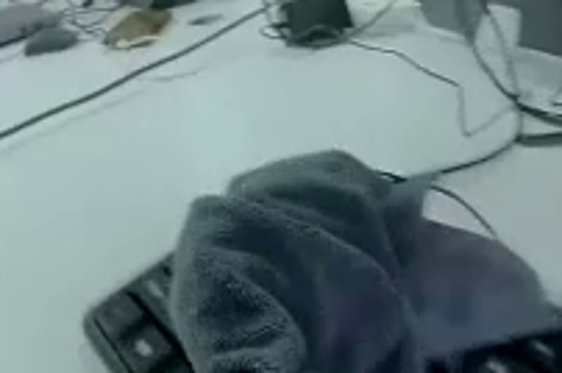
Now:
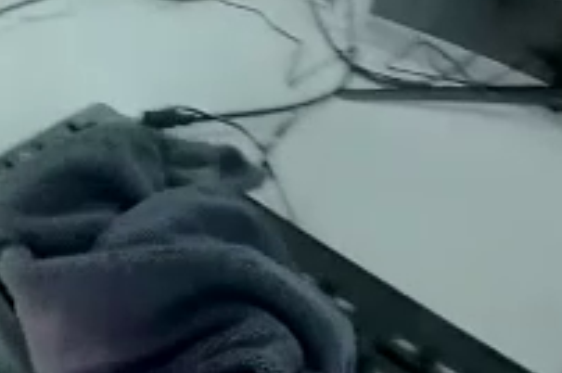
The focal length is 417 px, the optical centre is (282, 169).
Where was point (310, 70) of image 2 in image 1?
[487, 119]
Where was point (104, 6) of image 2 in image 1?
[237, 61]
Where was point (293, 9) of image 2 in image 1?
[436, 48]
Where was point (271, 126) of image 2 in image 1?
[464, 184]
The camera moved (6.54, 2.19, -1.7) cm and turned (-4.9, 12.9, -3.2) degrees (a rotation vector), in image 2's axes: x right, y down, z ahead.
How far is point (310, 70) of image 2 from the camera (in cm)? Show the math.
Match in image 1: (487, 119)
Lens distortion: too large to triangulate
Depth by eye ≈ 37.6 cm
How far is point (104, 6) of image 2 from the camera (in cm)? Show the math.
Match in image 1: (237, 61)
Lens distortion: too large to triangulate
Depth by eye ≈ 46.1 cm
